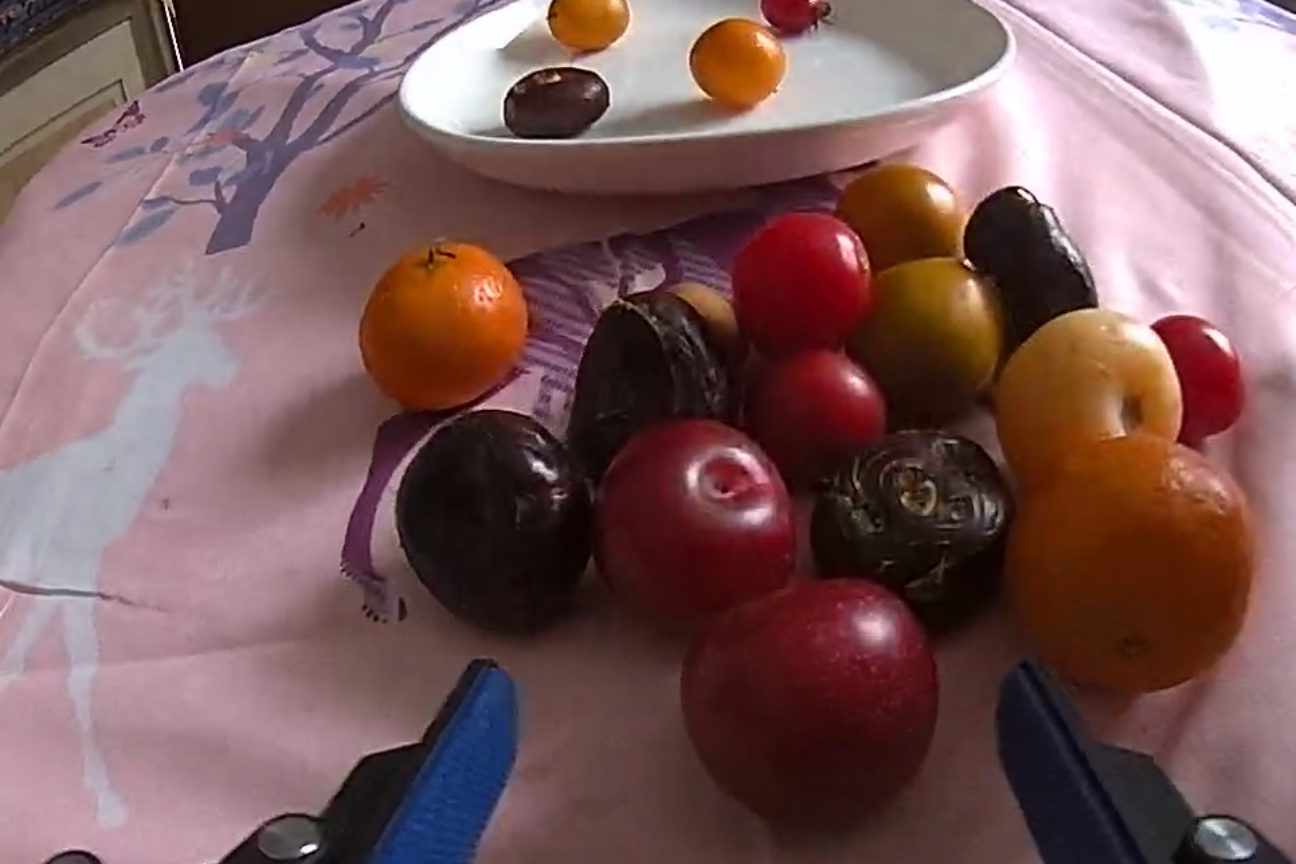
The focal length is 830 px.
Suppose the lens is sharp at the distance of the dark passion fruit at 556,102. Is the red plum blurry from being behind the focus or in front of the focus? in front of the focus
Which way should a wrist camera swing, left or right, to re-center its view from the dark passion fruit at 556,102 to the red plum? right
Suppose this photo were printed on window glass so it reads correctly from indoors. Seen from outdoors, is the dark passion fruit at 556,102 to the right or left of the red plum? right
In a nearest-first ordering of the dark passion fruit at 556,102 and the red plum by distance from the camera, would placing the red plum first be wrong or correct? correct
